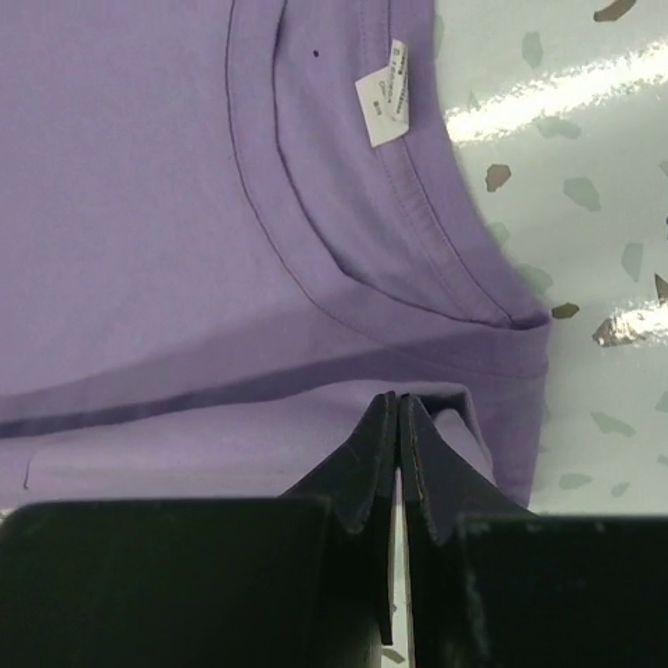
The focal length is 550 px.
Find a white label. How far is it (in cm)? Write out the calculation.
Pixel: (384, 128)
Edge pixels: (375, 71), (393, 138)
Span in the image = sqrt((393 - 375)^2 + (138 - 71)^2) = 69 px
Physical span: about 2.5 cm
Depth = focal length * physical span / span in the image = 550 * 2.5 / 69 = 19.9 cm
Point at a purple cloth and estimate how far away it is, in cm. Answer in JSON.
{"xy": [187, 247], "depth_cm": 24.8}
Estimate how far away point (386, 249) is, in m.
0.224
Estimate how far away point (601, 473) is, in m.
0.232
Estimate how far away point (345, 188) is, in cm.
22.1
